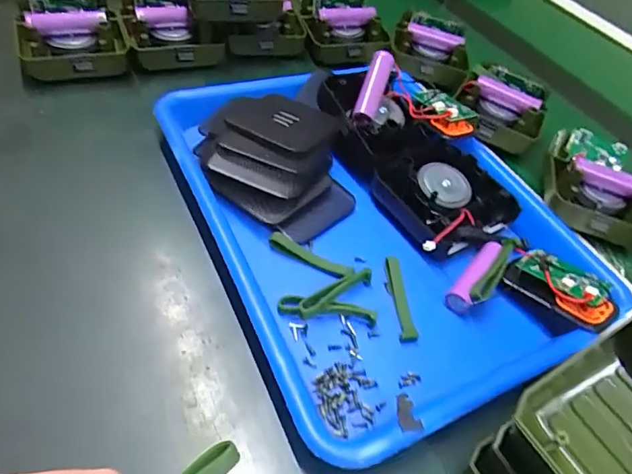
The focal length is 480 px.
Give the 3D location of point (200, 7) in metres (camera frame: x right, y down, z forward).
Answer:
(-0.105, -0.211, 0.449)

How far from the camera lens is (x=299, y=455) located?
10.78 inches

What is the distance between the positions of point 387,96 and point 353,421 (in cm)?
27.9

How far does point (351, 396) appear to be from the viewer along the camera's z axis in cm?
27.9

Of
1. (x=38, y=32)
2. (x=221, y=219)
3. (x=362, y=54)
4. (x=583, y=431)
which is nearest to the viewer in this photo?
(x=583, y=431)

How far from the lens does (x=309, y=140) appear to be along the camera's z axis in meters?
0.366

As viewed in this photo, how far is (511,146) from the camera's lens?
458 millimetres

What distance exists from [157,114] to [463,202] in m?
0.256

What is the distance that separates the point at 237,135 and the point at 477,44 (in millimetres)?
392

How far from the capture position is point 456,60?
0.533 metres

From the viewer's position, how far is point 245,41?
0.507 metres

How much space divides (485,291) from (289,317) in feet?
0.434

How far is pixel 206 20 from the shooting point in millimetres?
467

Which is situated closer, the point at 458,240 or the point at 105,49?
the point at 458,240

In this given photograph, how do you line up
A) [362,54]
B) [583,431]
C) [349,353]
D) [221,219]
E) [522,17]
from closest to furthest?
1. [583,431]
2. [349,353]
3. [221,219]
4. [362,54]
5. [522,17]

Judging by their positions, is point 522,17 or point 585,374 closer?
point 585,374

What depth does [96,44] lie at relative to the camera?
1.487 feet

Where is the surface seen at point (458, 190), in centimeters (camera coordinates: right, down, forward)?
(11.3, -3.7, 37.7)

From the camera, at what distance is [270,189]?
34.9 centimetres

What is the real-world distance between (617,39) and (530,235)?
620 mm

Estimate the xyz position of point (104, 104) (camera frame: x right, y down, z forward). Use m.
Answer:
(-0.182, -0.115, 0.427)

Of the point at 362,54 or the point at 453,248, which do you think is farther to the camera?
the point at 362,54

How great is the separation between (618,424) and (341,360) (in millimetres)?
148
